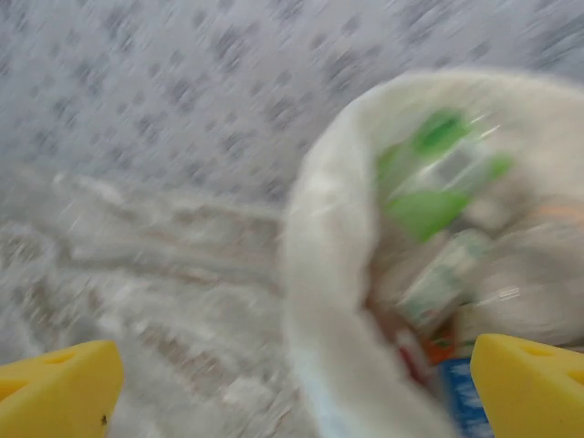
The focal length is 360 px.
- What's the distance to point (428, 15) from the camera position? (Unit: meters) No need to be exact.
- 0.30 m from the camera.
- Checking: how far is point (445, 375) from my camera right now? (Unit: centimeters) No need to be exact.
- 20 cm or so.
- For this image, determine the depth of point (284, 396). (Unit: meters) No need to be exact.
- Depth: 0.38 m.
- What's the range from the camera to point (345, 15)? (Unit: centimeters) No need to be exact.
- Roughly 31 cm from the viewpoint.
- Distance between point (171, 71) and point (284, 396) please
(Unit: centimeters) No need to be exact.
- Looks like 38 cm.
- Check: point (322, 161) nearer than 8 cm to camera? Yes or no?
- No.
